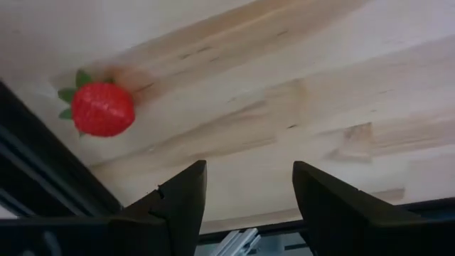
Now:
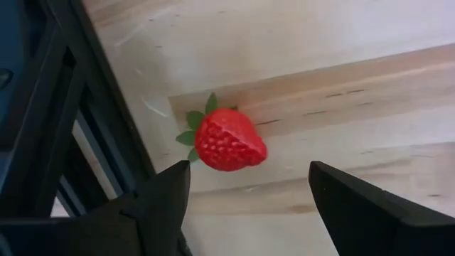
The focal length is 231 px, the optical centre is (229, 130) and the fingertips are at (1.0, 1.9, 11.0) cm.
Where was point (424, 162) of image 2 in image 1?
[275, 100]
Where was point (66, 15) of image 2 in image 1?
out of view
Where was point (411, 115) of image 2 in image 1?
[253, 63]
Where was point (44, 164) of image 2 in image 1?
out of view
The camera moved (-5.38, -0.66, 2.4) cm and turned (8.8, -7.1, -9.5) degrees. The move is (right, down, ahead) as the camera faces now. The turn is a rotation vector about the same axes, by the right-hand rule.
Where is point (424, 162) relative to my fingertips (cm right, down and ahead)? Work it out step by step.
In image 1: (275, 100)
Lens distortion: small
Corrected for the turn = (275, 100) rotated by (-8.8, 7.1, 9.5) degrees = (307, 146)
Disparity in x = 307 − 424 = -117 px
Pixels from centre = 307 − 229 = 78 px
Depth = (focal length × move right − pixels from centre × move ahead) / disparity = (231 × (-5.38) − 78 × 2.4) / (-117) = (-1242.78 − 187.2) / (-117) = -1429.98 / (-117) = 12.2 cm
Right of the camera = (x − centre x) × depth / focal length = (424 − 229) × 12.2 / 231 = 10.3 cm
Down from the camera = (y − centre y) × depth / focal length = (162 − 130) × 12.2 / 231 = 1.7 cm
Offset = (right, down, depth) − fingertips = (10.3, 1.7, 12.2) − (1.0, 1.9, 11.0) = (9.3, -0.2, 1.2) cm
Between the fingers? no
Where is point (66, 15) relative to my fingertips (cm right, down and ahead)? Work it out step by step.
In image 1: out of view, so can't triangulate
Depth by eye ≈ 11.2 cm
Right of the camera = (x − centre x) × depth / focal length = (66 − 229) × 11.2 / 231 = -7.9 cm
Down from the camera = (y − centre y) × depth / focal length = (15 − 130) × 11.2 / 231 = -5.6 cm
Offset = (right, down, depth) − fingertips = (-7.9, -5.6, 11.2) − (1.0, 1.9, 11.0) = (-8.9, -7.5, 0.2) cm
Between the fingers? no
